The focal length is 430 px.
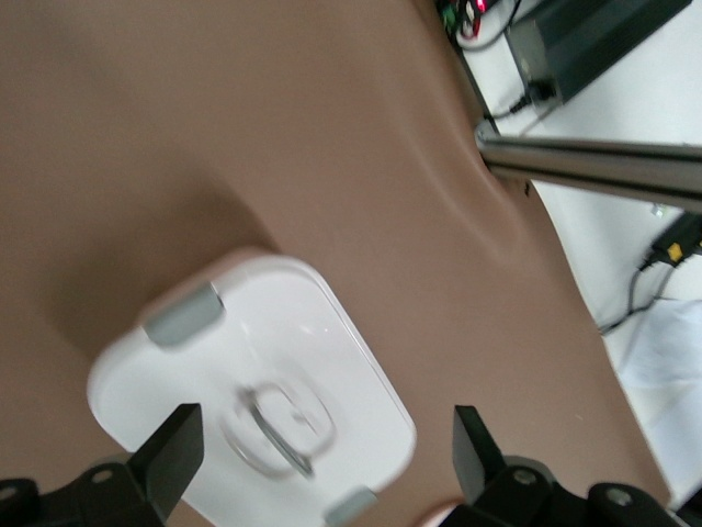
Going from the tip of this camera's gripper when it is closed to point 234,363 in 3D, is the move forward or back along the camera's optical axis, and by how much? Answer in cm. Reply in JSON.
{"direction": "forward", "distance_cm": 22.9}

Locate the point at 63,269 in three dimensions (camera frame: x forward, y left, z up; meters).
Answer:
(0.459, 0.318, -0.001)

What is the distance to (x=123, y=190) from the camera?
0.456 m

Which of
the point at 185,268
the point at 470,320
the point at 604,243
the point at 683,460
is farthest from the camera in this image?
the point at 683,460

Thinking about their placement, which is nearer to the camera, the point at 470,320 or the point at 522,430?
the point at 470,320

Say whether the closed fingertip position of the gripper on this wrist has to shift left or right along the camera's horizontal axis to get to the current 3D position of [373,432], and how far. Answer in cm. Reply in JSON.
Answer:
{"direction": "right", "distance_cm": 3.2}

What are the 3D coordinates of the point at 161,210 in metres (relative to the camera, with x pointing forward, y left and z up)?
(0.476, 0.217, 0.065)

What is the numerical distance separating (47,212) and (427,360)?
1.767 feet

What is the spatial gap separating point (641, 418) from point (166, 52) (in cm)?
113.9

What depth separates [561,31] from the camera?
0.522 metres

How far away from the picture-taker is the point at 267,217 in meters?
0.520

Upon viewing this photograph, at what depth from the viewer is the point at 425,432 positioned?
728 mm

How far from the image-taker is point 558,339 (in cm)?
77.6

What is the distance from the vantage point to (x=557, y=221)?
685 millimetres

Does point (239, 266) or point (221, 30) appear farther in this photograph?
point (221, 30)

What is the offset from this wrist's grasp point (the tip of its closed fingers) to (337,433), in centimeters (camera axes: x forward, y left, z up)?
(29.7, 0.8, -11.7)

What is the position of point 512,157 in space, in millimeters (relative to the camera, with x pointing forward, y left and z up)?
(506, -189, 132)

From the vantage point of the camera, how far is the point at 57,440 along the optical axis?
51.3 cm

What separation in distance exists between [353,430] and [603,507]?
40.0cm

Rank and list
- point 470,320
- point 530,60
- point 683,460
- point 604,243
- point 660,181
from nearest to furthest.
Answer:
point 660,181 → point 530,60 → point 470,320 → point 604,243 → point 683,460

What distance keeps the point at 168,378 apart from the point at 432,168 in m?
0.410

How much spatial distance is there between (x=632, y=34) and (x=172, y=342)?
2.186ft

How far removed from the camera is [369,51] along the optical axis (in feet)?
1.642

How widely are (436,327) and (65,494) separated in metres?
0.595

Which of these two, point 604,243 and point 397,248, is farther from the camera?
point 604,243

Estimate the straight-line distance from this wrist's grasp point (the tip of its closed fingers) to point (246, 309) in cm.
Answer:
23.2

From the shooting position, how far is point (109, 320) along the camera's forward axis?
492 mm
